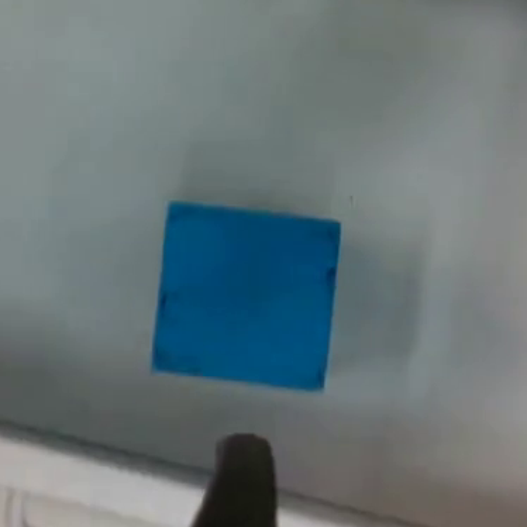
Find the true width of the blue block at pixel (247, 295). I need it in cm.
I'd estimate 5.1 cm.
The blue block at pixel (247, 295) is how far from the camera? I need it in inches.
It's about 9.9 in away.
